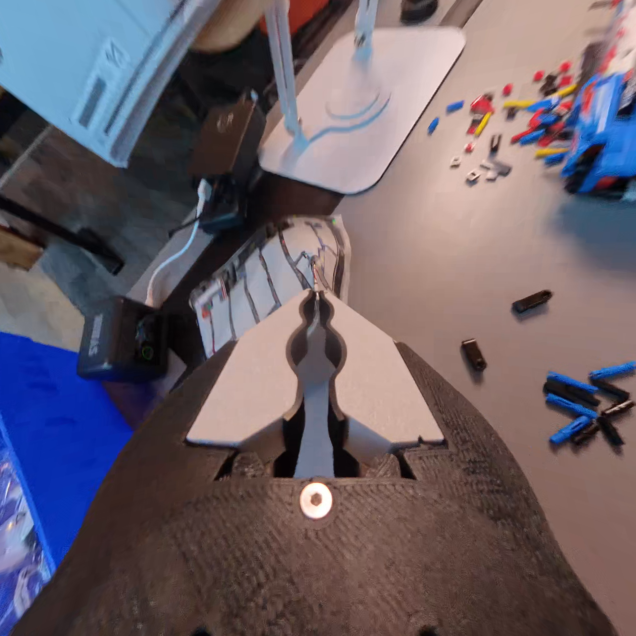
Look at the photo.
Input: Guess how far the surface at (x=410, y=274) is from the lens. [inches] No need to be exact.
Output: 9 inches.
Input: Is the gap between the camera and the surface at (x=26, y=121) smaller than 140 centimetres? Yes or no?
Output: No.
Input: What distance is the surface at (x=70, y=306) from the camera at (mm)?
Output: 1498 millimetres.
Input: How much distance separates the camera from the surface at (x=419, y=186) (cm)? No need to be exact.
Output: 25 centimetres.
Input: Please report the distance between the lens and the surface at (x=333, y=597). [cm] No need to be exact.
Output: 4 centimetres.
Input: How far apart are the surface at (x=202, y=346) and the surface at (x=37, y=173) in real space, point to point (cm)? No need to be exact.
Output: 318 centimetres.
